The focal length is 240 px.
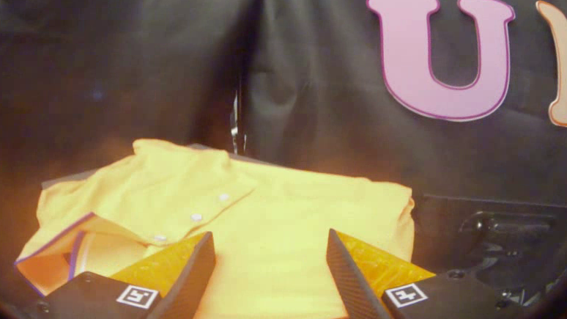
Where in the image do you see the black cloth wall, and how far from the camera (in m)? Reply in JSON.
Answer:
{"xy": [111, 35], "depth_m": 0.333}

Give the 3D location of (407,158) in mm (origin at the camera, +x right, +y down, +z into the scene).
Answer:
(256, 1, 450)

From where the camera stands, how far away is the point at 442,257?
44.6 cm

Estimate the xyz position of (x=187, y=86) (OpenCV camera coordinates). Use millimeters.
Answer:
(-214, -184, 480)

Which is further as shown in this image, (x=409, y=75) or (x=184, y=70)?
(x=184, y=70)

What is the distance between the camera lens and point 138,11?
33.9 centimetres

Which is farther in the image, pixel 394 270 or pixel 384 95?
pixel 384 95

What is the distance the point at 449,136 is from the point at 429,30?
24.1 cm

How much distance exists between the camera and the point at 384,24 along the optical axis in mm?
385

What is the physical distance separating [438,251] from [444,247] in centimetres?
1.9

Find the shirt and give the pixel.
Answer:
(257,234)

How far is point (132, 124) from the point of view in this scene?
44.5 cm

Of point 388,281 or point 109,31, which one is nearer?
point 388,281

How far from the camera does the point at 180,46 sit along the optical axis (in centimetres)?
41.6

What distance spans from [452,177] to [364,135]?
0.221 meters

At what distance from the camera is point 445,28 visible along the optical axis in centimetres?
31.6

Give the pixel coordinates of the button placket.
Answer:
(199, 212)

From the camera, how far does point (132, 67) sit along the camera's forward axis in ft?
1.289

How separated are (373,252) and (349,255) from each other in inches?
0.59

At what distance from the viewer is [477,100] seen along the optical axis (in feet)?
1.066
